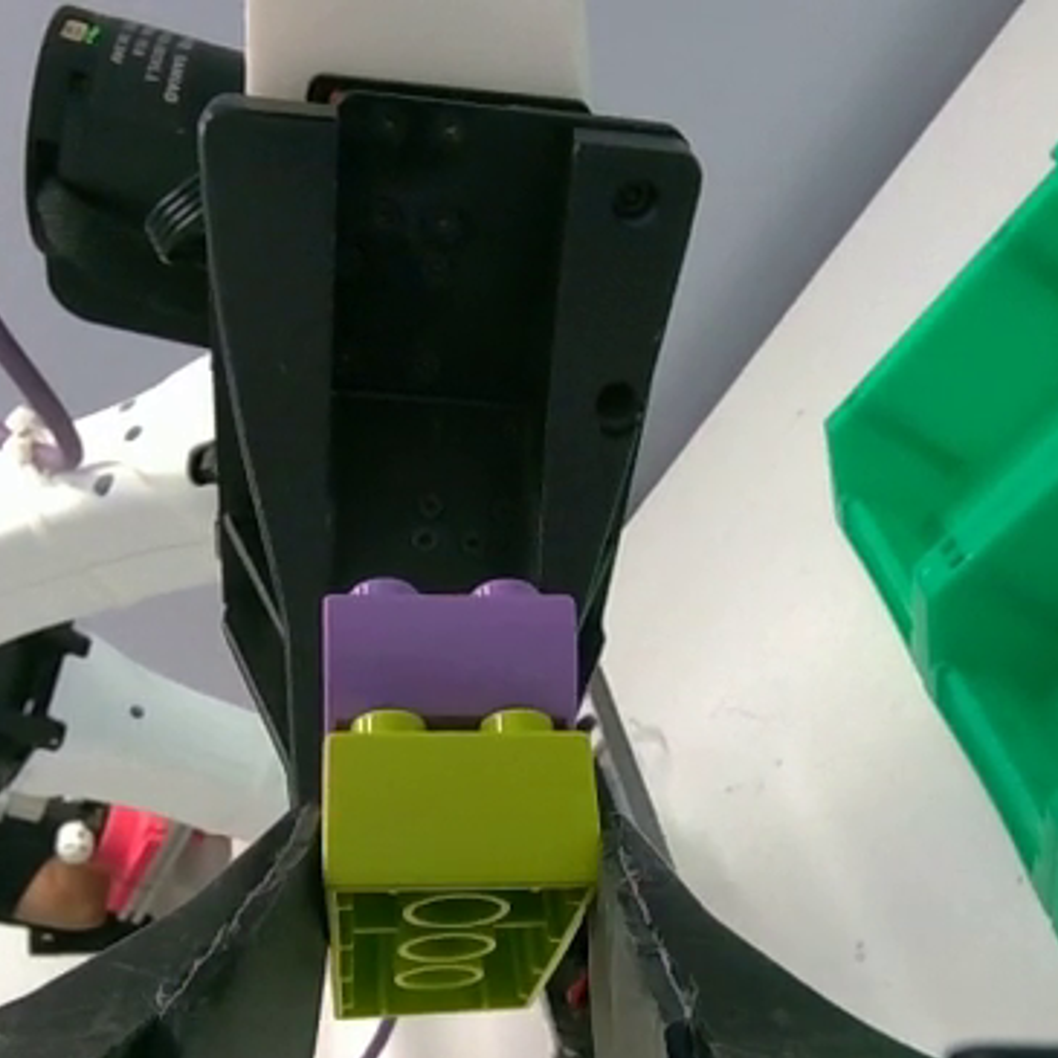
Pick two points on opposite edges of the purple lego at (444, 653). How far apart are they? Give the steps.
True size ≈ 3.1 cm
Endpoints: (326, 653), (575, 653)
Size in pixels = 575 − 326 = 249 px
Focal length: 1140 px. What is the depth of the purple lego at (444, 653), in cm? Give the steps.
Depth = focal length × true size / size in pixels = 1140 × 3.1 / 249 = 14.2 cm
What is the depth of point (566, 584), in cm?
19.2
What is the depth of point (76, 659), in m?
0.502
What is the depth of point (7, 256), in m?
0.667
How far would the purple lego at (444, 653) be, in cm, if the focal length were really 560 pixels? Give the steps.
Depth = focal length × true size / size in pixels = 560 × 3.1 / 249 = 7.0 cm
